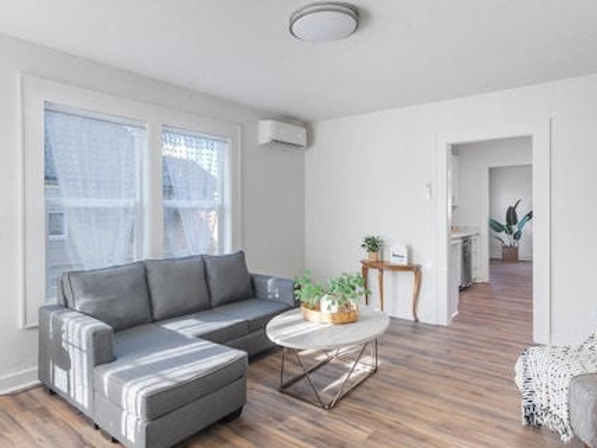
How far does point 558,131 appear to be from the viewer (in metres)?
3.88

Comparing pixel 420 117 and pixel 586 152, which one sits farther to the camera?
pixel 420 117

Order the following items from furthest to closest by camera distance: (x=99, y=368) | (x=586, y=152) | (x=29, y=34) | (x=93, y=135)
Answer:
(x=586, y=152), (x=93, y=135), (x=29, y=34), (x=99, y=368)

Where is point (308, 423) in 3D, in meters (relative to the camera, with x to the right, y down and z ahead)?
(0.04, 1.21, 2.37)

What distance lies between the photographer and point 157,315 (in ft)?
9.84

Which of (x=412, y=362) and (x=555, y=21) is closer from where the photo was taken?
(x=555, y=21)

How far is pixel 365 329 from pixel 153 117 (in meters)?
2.58

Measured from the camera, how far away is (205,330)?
111 inches

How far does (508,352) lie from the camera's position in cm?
370

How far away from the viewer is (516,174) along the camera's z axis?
31.1 feet

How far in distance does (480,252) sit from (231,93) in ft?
17.5

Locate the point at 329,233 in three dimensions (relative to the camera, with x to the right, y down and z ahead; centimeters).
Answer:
(38, 12, 531)

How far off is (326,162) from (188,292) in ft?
9.28

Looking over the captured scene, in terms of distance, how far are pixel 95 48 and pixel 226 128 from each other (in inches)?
64.8

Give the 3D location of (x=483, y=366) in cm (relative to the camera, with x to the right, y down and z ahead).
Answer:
(149, 117, 336)

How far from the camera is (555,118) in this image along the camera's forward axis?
3.89m

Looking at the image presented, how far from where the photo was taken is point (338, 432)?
7.55ft

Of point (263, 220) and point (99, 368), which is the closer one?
point (99, 368)

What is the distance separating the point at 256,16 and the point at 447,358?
10.3 feet

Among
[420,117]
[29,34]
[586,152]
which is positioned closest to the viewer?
[29,34]

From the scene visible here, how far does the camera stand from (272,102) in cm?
434

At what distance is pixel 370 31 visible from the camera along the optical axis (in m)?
2.64

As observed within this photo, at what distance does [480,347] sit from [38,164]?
13.5 feet
